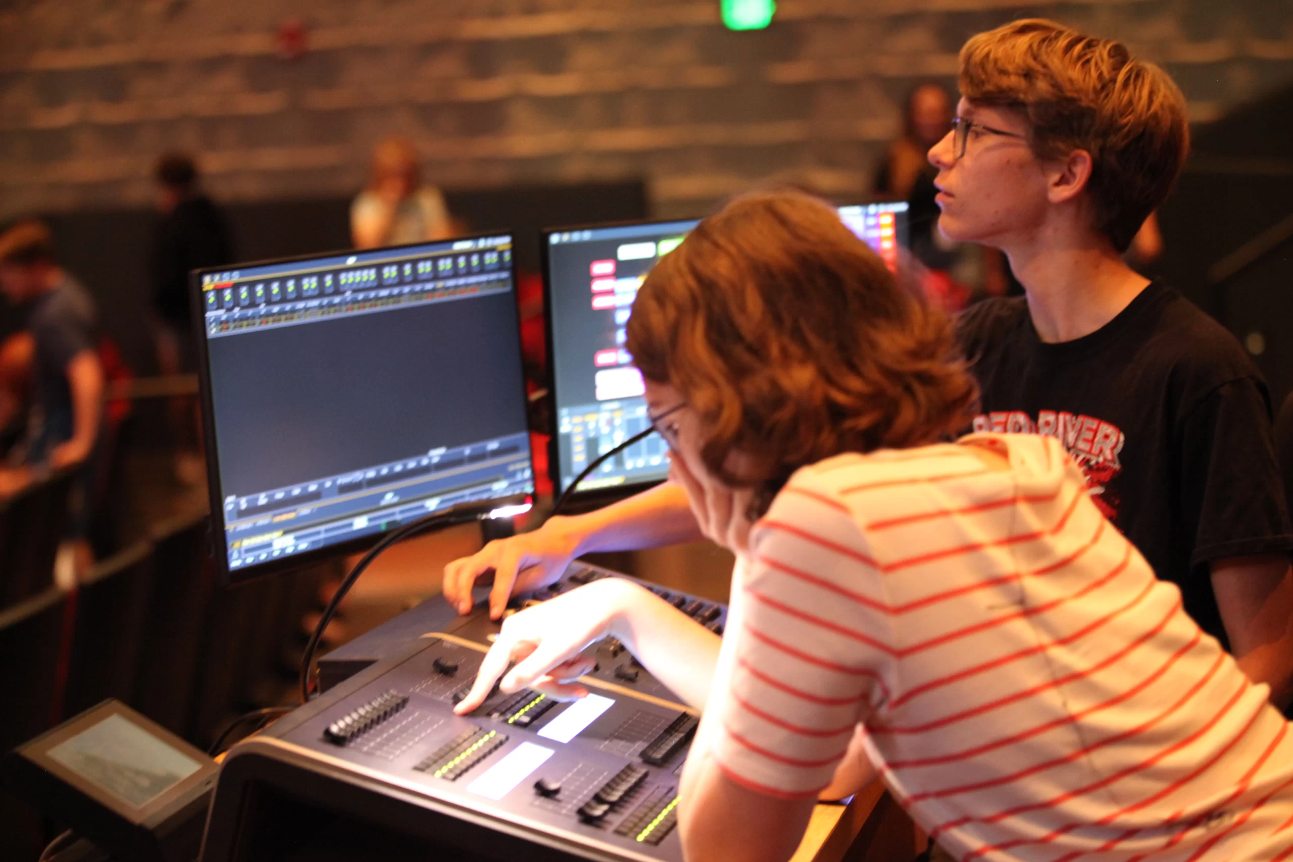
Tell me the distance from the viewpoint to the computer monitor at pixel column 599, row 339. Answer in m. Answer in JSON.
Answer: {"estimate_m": 2.62}
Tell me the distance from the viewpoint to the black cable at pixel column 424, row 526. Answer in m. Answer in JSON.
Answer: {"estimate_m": 2.32}
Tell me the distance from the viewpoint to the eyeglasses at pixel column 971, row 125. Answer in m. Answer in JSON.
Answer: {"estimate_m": 2.32}
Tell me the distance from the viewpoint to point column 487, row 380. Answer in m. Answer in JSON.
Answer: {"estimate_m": 2.49}
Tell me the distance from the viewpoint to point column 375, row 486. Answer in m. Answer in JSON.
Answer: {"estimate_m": 2.38}
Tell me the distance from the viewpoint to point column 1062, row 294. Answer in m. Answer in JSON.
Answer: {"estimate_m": 2.34}
